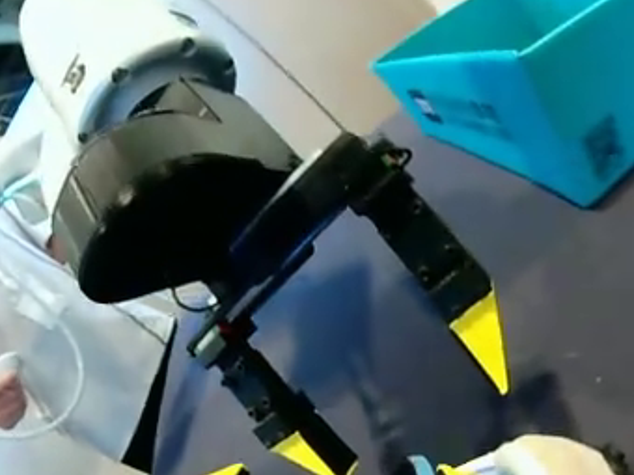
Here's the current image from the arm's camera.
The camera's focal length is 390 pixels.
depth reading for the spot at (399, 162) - 13.9 cm
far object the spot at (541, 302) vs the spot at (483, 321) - The spot at (541, 302)
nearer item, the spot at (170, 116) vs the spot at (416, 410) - The spot at (170, 116)
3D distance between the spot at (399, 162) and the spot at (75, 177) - 10.7 cm
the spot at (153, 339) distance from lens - 79.9 cm
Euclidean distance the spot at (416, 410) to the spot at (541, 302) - 12.2 cm
